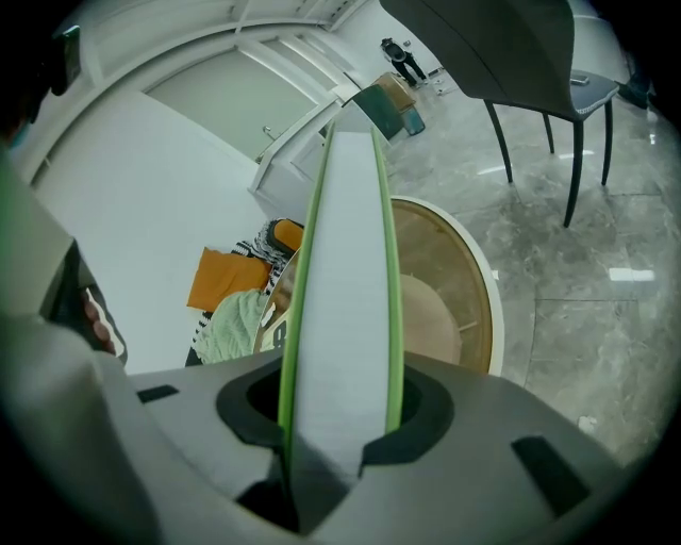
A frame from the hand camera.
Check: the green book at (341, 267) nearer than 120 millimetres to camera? Yes
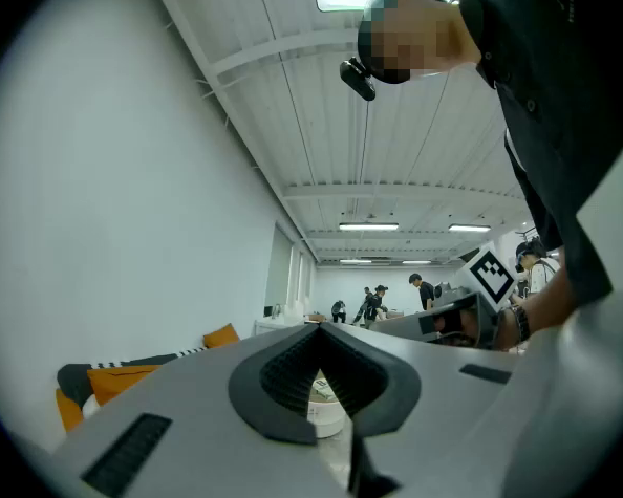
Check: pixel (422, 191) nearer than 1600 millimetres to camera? No
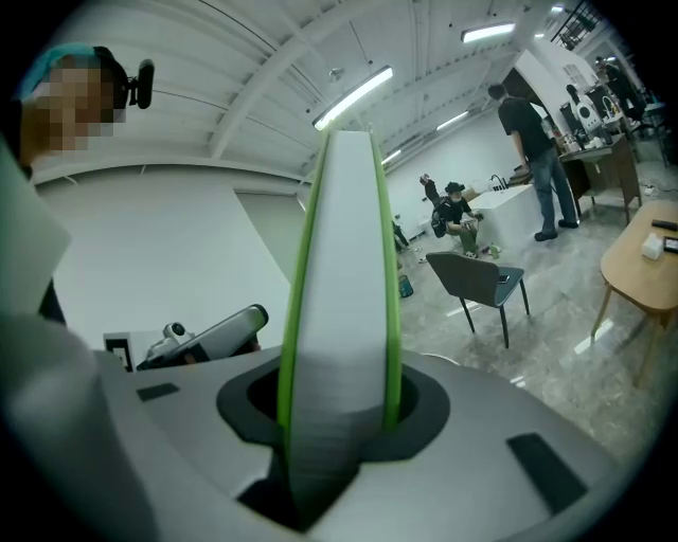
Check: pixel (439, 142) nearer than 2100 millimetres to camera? No
